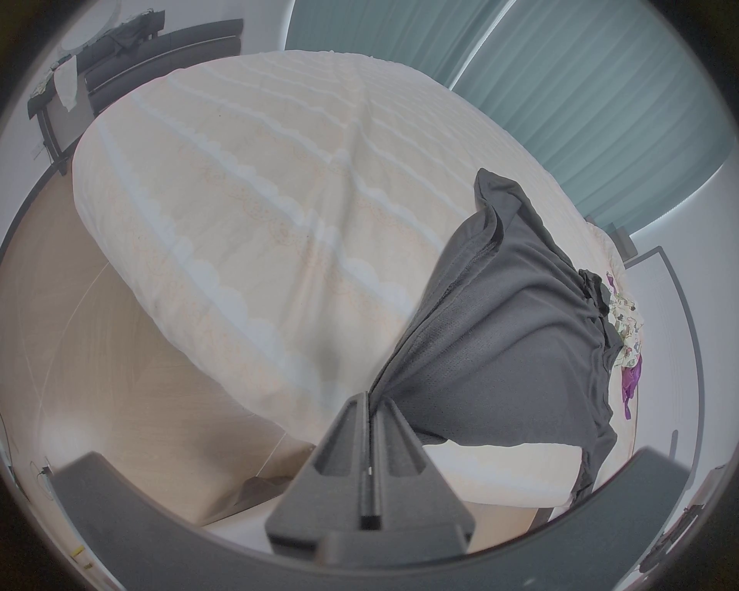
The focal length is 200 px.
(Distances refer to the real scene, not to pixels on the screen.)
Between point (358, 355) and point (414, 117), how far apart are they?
42.2cm

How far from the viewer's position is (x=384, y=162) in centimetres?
19.5

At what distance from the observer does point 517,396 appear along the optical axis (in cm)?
13.6

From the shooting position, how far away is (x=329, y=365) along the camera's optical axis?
0.353 ft

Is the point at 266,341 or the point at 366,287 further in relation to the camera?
the point at 366,287

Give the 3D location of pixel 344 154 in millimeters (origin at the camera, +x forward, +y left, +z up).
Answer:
(166, 23, 135)

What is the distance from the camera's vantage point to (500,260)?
181 millimetres

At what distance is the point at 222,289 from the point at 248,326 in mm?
28

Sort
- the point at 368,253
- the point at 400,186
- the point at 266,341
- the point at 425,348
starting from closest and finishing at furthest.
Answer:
the point at 266,341
the point at 425,348
the point at 368,253
the point at 400,186

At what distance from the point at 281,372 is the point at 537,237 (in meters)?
0.39

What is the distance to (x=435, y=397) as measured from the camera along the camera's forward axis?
0.12 m

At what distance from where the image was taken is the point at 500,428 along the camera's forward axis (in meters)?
0.12

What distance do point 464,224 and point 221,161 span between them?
235 mm

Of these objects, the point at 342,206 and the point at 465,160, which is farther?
the point at 465,160

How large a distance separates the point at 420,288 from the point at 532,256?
0.641ft

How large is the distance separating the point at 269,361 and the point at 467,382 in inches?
5.18

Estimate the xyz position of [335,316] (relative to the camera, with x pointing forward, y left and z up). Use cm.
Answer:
(11.8, 2.0, -1.3)

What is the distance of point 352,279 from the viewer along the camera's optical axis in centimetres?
13.1

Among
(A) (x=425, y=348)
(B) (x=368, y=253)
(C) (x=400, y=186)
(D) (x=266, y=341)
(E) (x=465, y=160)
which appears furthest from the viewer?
(E) (x=465, y=160)

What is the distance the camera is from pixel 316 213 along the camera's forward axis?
0.448ft

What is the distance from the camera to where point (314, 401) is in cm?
9.9

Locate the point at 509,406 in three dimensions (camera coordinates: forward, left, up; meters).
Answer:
(0.131, -0.117, -0.092)
